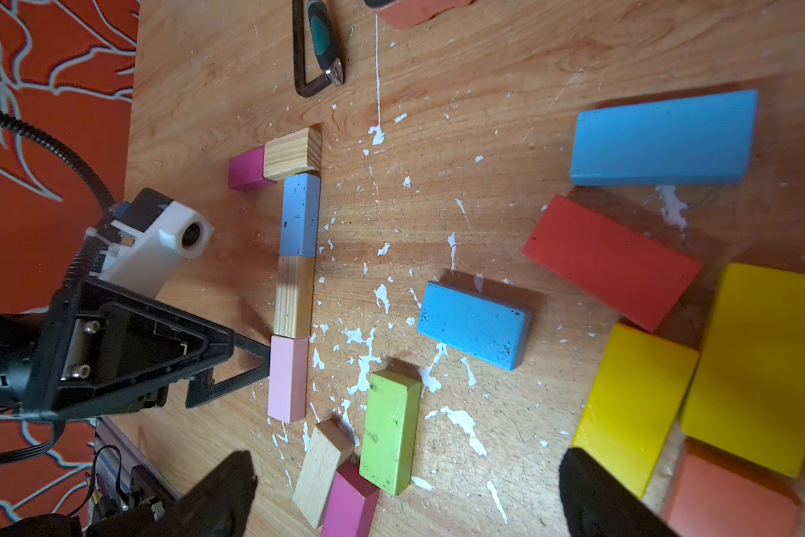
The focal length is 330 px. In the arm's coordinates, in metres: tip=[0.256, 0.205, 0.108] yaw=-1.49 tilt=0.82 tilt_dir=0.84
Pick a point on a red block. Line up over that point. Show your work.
Red block: at (611, 260)
Going straight down, the gripper lands at: (520, 400)
Error right in the picture ≈ 0.045 m
Error up in the picture ≈ 0.062 m
Picture right, in the arm's axes = (cos(yaw), sin(yaw)) = (cos(-1.49), sin(-1.49)) = (0.081, -0.997)
Picture up, in the arm's axes = (-sin(yaw), cos(yaw)) = (0.997, 0.081)
Move = error right × picture right + error up × picture up = 0.045 × (0.081, -0.997) + 0.062 × (0.997, 0.081) = (0.065, -0.040) m
Goal = tip + move = (0.256, 0.205) + (0.065, -0.040) = (0.321, 0.165) m
Distance to move = √(0.065² + (-0.040)²) = 0.076 m
Lined up already (within 0.02 m)? 0.076 ≥ 0.02, so no
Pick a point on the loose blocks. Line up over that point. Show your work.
Loose blocks: at (474, 323)
Going straight down, the gripper lands at: (520, 400)
Error right in the picture ≈ -0.017 m
Error up in the picture ≈ 0.036 m
Picture right, in the arm's axes = (cos(yaw), sin(yaw)) = (cos(-1.49), sin(-1.49)) = (0.081, -0.997)
Picture up, in the arm's axes = (-sin(yaw), cos(yaw)) = (0.997, 0.081)
Move = error right × picture right + error up × picture up = -0.017 × (0.081, -0.997) + 0.036 × (0.997, 0.081) = (0.035, 0.020) m
Goal = tip + move = (0.256, 0.205) + (0.035, 0.020) = (0.291, 0.225) m
Distance to move = √(0.035² + 0.020²) = 0.040 m
Lined up already (within 0.02 m)? 0.040 ≥ 0.02, so no
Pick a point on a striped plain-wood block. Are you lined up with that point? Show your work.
Striped plain-wood block: at (293, 154)
Going straight down, the gripper lands at: (520, 400)
Error right in the picture ≈ -0.174 m
Error up in the picture ≈ 0.161 m
Picture right, in the arm's axes = (cos(yaw), sin(yaw)) = (cos(-1.49), sin(-1.49)) = (0.081, -0.997)
Picture up, in the arm's axes = (-sin(yaw), cos(yaw)) = (0.997, 0.081)
Move = error right × picture right + error up × picture up = -0.174 × (0.081, -0.997) + 0.161 × (0.997, 0.081) = (0.146, 0.187) m
Goal = tip + move = (0.256, 0.205) + (0.146, 0.187) = (0.402, 0.392) m
Distance to move = √(0.146² + 0.187²) = 0.237 m
Lined up (within 0.02 m)? 0.237 ≥ 0.02, so no
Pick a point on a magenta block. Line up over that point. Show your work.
Magenta block: at (246, 170)
Going straight down, the gripper lands at: (520, 400)
Error right in the picture ≈ -0.243 m
Error up in the picture ≈ 0.164 m
Picture right, in the arm's axes = (cos(yaw), sin(yaw)) = (cos(-1.49), sin(-1.49)) = (0.081, -0.997)
Picture up, in the arm's axes = (-sin(yaw), cos(yaw)) = (0.997, 0.081)
Move = error right × picture right + error up × picture up = -0.243 × (0.081, -0.997) + 0.164 × (0.997, 0.081) = (0.144, 0.256) m
Goal = tip + move = (0.256, 0.205) + (0.144, 0.256) = (0.400, 0.461) m
Distance to move = √(0.144² + 0.256²) = 0.294 m
Lined up already (within 0.02 m)? 0.294 ≥ 0.02, so no
